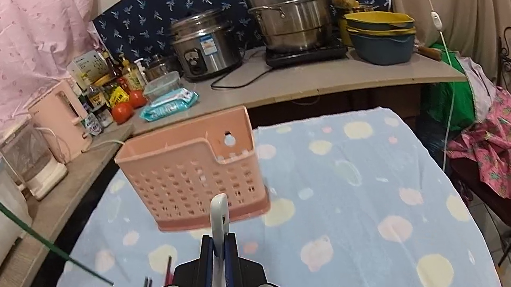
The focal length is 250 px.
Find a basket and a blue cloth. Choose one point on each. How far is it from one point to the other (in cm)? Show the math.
Basket: at (180, 165), depth: about 31.3 cm
Blue cloth: at (135, 28), depth: about 106.1 cm
Offset across the image: about 84.9 cm
Depth offset = 106.1 - 31.3 = 74.8 cm
Distance = sqrt(offset across the image^2 + depth offset^2) = sqrt(84.9^2 + 74.8^2) = 113.2 cm
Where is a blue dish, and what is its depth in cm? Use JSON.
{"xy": [395, 49], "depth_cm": 50.5}
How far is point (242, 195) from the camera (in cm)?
34.5
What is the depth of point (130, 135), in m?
0.750
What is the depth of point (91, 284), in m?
0.355
